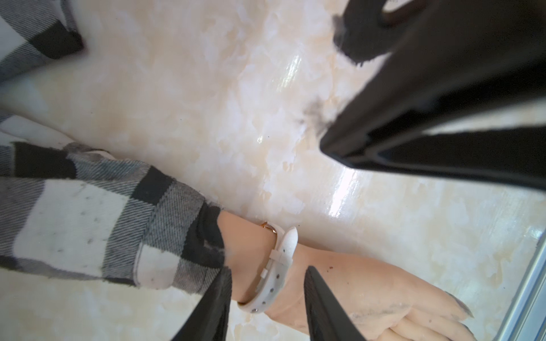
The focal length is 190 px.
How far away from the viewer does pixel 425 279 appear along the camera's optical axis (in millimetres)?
177

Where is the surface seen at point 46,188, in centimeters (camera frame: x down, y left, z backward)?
(0.9, 10.0, -8.5)

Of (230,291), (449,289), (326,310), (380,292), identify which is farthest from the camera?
(449,289)

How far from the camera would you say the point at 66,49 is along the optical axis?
124 mm

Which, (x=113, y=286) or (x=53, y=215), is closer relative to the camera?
(x=53, y=215)

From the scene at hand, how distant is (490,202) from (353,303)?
17.2 cm

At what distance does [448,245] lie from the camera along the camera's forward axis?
17.5cm

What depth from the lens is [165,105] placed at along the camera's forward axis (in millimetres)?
140

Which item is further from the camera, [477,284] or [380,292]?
[477,284]

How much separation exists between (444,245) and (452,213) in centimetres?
2.8

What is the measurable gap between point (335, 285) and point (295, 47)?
15.7cm

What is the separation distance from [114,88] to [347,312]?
20.8 cm

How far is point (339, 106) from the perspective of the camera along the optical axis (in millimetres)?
154

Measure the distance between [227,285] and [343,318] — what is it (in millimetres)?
49

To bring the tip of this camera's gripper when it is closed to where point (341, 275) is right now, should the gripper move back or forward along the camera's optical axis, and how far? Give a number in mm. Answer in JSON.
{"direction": "forward", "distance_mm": 21}

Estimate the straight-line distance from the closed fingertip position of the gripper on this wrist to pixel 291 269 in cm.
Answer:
2.1

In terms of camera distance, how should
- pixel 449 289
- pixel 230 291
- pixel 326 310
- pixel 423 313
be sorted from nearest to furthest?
pixel 326 310
pixel 230 291
pixel 423 313
pixel 449 289

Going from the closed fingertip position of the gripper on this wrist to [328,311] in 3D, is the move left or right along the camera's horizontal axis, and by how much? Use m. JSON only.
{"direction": "right", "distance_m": 0.020}

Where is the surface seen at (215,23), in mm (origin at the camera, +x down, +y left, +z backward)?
(-99, 40, -139)

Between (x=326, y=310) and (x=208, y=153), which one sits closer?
(x=326, y=310)

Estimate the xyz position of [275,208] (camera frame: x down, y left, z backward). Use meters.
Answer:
(0.031, -0.004, -0.155)

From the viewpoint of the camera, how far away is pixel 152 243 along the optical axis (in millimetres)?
89

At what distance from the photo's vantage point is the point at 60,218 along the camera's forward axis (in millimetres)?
85

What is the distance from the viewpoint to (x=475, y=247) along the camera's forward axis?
7.00 inches

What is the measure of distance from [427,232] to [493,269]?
8.2cm

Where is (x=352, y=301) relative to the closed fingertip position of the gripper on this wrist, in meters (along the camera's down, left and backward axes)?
(0.023, -0.048, -0.018)

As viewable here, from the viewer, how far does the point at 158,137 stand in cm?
14.2
